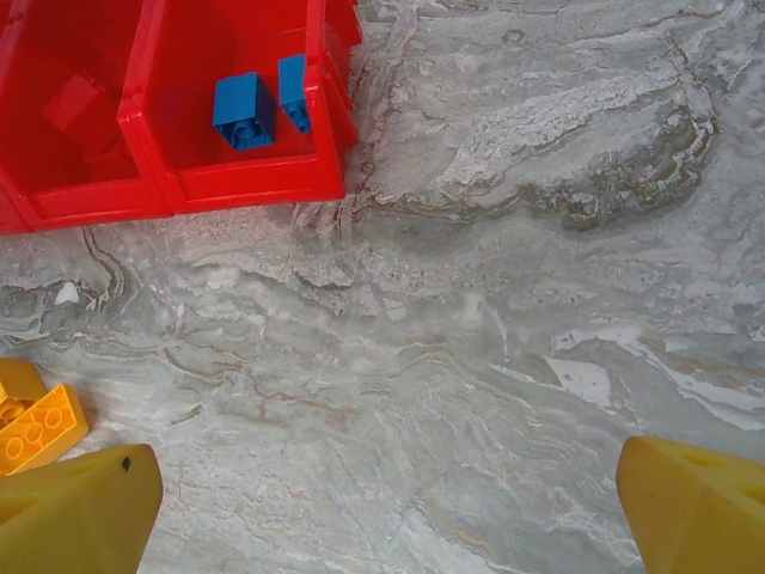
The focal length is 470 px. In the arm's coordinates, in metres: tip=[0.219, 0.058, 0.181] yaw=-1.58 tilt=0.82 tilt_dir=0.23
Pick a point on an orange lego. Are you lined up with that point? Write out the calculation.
Orange lego: at (51, 425)
Going straight down, the gripper lands at: (469, 457)
Gap right in the picture ≈ -0.261 m
Gap up in the picture ≈ 0.025 m
Picture right, in the arm's axes = (cos(yaw), sin(yaw)) = (cos(-1.58), sin(-1.58)) = (-0.009, -1.000)
Picture up, in the arm's axes = (-sin(yaw), cos(yaw)) = (1.000, -0.009)
Move = gap right · picture right + gap up · picture up = -0.261 · (-0.009, -1.000) + 0.025 · (1.000, -0.009) = (0.027, 0.261) m
Target = tip + move = (0.219, 0.058) + (0.027, 0.261) = (0.246, 0.319) m
Distance to move = √(0.027² + 0.261²) = 0.262 m
Lined up (within 0.02 m)? 0.262 ≥ 0.02, so no
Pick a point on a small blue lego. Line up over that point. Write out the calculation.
Small blue lego: at (245, 104)
Going straight down, the gripper lands at: (469, 457)
Gap right in the picture ≈ -0.127 m
Gap up in the picture ≈ 0.227 m
Picture right, in the arm's axes = (cos(yaw), sin(yaw)) = (cos(-1.58), sin(-1.58)) = (-0.009, -1.000)
Picture up, in the arm's axes = (-sin(yaw), cos(yaw)) = (1.000, -0.009)
Move = gap right · picture right + gap up · picture up = -0.127 · (-0.009, -1.000) + 0.227 · (1.000, -0.009) = (0.228, 0.125) m
Target = tip + move = (0.219, 0.058) + (0.228, 0.125) = (0.447, 0.183) m
Distance to move = √(0.228² + 0.125²) = 0.260 m
Lined up to begin with (within 0.02 m)? 0.260 ≥ 0.02, so no
